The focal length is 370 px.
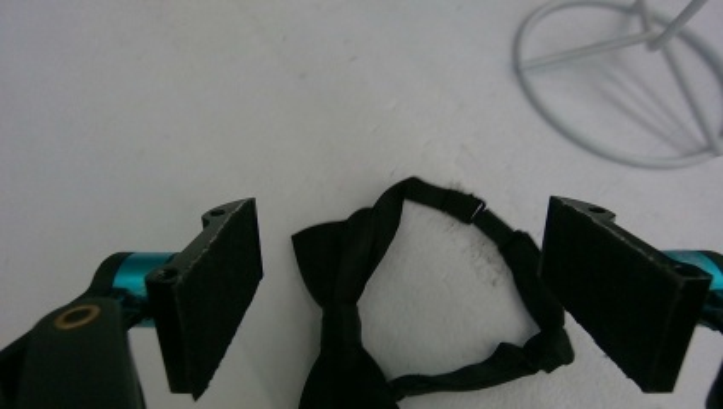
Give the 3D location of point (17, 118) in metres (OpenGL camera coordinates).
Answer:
(-0.178, 0.044, -0.190)

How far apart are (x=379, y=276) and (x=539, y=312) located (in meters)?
0.070

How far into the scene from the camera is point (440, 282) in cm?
16.8

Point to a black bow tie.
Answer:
(338, 256)

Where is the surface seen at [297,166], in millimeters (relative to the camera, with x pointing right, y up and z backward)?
(-33, 19, -188)

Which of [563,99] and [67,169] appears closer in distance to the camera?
[67,169]

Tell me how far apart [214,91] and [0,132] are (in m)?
0.105

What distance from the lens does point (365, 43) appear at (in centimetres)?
22.8

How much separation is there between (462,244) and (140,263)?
13.7cm

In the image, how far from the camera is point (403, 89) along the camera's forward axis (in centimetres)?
21.4

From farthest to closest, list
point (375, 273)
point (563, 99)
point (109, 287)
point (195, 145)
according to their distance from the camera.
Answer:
point (563, 99) → point (195, 145) → point (375, 273) → point (109, 287)

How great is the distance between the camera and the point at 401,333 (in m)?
0.157

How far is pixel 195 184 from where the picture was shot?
0.180 m

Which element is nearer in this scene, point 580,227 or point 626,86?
point 580,227

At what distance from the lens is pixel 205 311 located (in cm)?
7.2

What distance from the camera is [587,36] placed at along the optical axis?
0.243 metres

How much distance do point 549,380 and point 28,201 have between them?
0.246 metres

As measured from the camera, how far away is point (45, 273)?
0.159 m
